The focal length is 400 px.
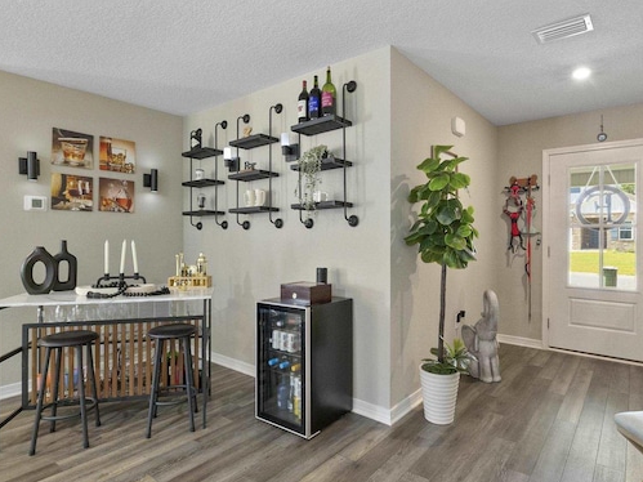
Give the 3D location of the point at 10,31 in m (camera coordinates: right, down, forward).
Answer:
(-1.97, -1.34, 2.61)

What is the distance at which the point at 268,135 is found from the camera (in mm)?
3505

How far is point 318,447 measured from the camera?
2480 millimetres

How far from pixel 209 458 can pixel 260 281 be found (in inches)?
62.6

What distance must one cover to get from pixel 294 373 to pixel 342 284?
719mm

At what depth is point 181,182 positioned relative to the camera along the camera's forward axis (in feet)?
14.6

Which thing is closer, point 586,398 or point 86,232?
point 586,398

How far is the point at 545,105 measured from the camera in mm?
3834

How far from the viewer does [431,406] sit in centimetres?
276

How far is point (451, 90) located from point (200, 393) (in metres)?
3.33

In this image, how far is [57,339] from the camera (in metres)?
2.49

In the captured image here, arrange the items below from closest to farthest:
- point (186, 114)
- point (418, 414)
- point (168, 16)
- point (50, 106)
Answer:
point (168, 16), point (418, 414), point (50, 106), point (186, 114)

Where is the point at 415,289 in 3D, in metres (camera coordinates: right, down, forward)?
(0.72, 0.36, 3.04)

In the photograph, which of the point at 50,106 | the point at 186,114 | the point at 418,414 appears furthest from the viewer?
the point at 186,114

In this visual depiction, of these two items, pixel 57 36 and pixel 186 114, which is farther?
pixel 186 114

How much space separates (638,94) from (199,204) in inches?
171

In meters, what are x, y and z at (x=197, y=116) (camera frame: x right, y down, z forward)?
(-1.32, -1.34, 4.34)

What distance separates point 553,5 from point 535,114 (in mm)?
2216

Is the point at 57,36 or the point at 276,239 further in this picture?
the point at 276,239

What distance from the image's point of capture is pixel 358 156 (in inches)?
115

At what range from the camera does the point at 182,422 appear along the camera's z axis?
9.28 feet

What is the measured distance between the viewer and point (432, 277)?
10.7 feet

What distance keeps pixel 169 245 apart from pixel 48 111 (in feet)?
5.26
